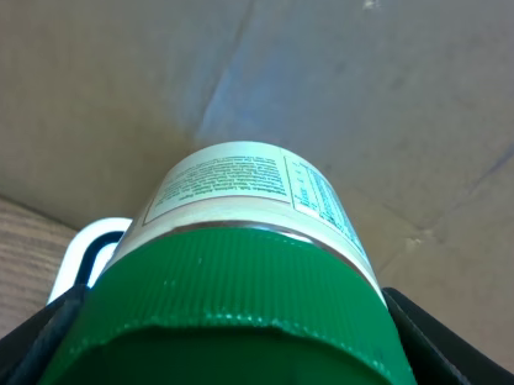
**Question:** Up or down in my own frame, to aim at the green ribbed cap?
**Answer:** Up.

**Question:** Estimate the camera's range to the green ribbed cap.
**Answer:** 2.4 in.

